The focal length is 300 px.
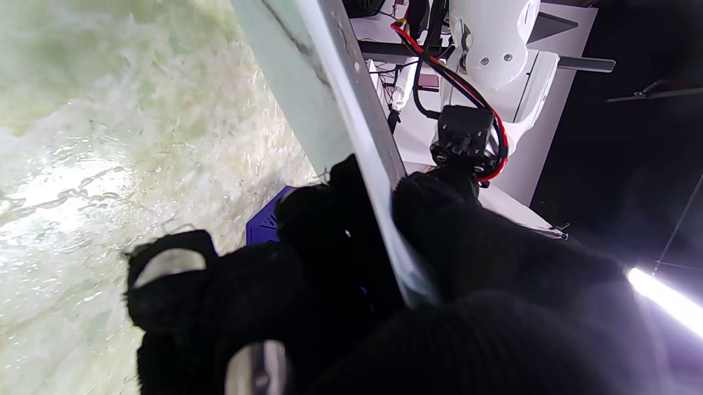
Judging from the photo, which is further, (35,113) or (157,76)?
(157,76)

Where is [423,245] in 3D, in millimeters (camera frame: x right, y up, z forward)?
(21, -13, 84)

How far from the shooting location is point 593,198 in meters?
3.340

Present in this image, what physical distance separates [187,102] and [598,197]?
4.179m

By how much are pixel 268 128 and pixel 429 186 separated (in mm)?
389

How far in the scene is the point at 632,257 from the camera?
288.7 cm

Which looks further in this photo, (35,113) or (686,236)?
(686,236)

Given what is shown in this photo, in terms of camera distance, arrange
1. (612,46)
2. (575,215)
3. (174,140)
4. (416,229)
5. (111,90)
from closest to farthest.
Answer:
(416,229)
(111,90)
(174,140)
(612,46)
(575,215)

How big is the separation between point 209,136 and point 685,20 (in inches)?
154.88

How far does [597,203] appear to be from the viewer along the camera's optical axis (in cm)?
329.4

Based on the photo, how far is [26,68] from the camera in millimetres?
143

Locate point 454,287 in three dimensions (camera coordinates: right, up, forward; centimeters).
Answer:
(2.4, -2.1, 6.9)

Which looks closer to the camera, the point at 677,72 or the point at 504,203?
the point at 504,203

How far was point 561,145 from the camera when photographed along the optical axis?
12.470ft

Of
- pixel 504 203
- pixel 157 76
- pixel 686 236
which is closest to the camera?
pixel 157 76

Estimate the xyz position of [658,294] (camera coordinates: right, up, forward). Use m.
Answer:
(2.233, -0.702, 2.129)

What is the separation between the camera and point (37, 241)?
0.162m

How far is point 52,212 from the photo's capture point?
168mm

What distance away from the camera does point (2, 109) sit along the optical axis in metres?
0.137

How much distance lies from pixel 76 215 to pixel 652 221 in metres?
3.894

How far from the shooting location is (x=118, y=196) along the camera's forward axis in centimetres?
21.0

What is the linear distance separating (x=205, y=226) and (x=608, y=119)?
415.3 cm

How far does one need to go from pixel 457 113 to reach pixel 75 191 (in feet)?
0.872
